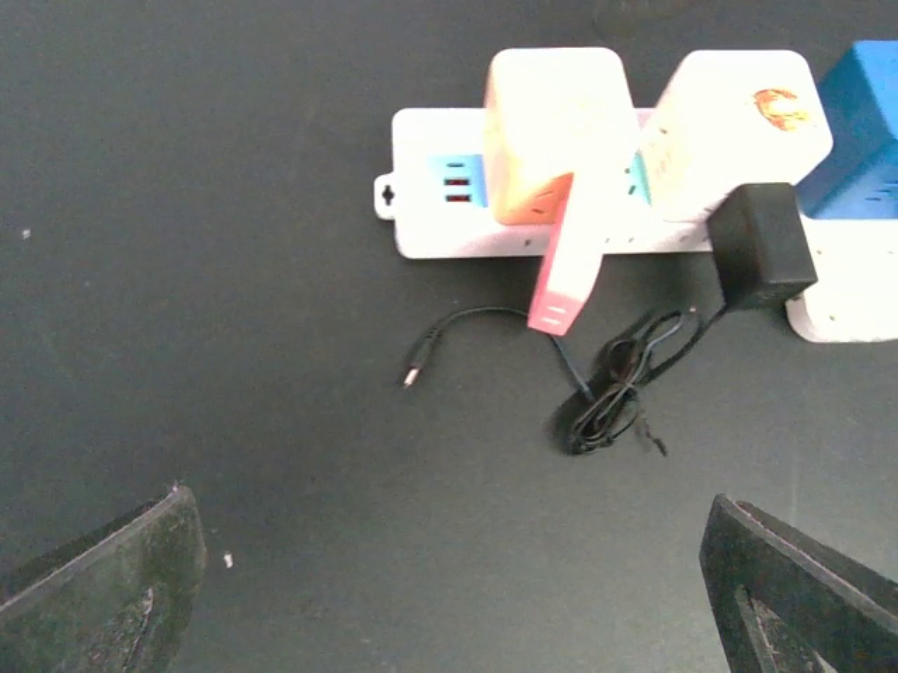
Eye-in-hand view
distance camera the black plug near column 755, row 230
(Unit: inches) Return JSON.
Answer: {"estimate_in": 8.9}
